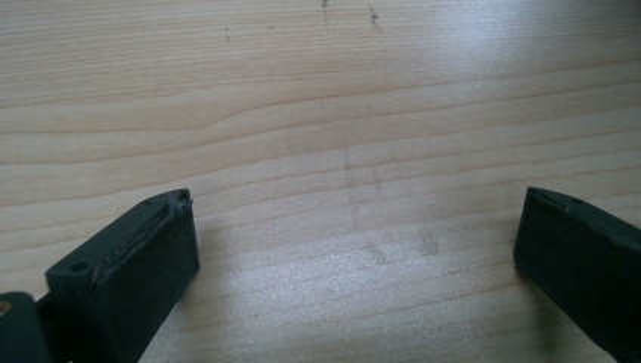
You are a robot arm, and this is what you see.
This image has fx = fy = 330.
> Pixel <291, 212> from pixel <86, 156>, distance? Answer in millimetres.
approx. 80 mm
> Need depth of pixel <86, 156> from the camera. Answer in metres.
approx. 0.120 m
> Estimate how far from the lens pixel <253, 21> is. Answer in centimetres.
approx. 14.7 cm
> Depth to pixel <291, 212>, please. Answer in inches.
approx. 4.3 in
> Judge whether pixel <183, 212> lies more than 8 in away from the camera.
no
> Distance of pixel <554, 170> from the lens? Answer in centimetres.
approx. 11.3 cm
